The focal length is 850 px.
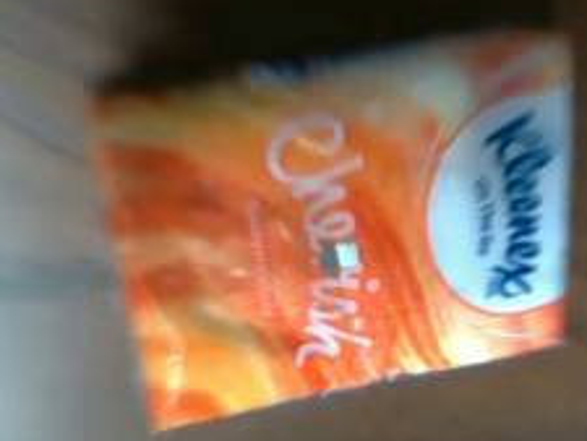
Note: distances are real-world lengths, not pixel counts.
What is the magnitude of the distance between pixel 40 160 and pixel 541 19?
9.1 centimetres

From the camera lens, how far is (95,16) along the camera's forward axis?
0.139 m

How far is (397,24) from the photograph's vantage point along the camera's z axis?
5.91 inches

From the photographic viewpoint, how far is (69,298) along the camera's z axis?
154 millimetres

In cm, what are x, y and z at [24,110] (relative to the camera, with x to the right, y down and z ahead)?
(-4.5, -1.8, 14.1)

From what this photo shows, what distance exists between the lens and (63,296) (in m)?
0.154

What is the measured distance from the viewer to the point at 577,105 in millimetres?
163

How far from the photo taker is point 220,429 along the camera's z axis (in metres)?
0.171

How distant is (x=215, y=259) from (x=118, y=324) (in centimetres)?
3.9

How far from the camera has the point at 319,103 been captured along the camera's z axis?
12.5cm

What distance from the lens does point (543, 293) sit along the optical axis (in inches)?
5.65

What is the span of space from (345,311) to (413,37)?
0.050 meters

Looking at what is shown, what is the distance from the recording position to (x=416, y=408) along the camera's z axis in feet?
0.590

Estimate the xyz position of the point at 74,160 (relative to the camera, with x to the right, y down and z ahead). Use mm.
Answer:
(-38, -10, 146)

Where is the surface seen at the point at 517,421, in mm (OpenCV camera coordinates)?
(50, 45, 187)
